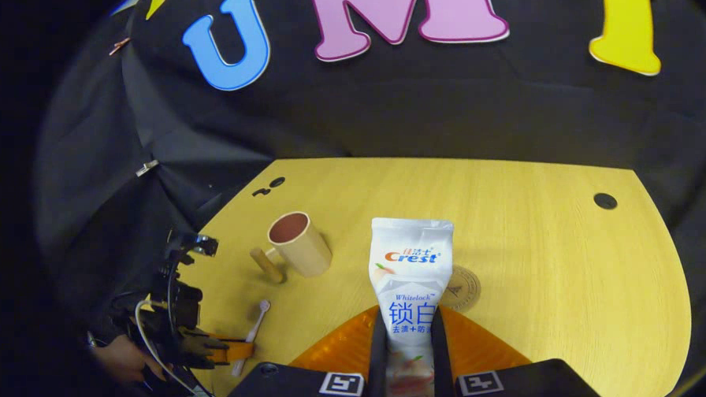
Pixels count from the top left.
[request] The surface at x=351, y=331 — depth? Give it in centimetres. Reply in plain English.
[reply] The range from the camera to the surface at x=351, y=331 is 11 cm.
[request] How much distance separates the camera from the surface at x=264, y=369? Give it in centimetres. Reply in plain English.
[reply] The surface at x=264, y=369 lies at roughly 7 cm from the camera.
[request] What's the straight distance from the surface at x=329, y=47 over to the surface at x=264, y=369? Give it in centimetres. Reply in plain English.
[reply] The straight-line distance between the surface at x=329, y=47 and the surface at x=264, y=369 is 54 cm.
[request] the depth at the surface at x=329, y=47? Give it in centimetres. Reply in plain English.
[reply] The depth of the surface at x=329, y=47 is 42 cm.
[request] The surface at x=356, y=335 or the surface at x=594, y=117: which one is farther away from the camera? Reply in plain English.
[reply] Out of the surface at x=356, y=335 and the surface at x=594, y=117, the one further from the camera is the surface at x=594, y=117.
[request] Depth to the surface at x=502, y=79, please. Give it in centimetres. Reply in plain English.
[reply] The distance between the lens and the surface at x=502, y=79 is 36 cm.
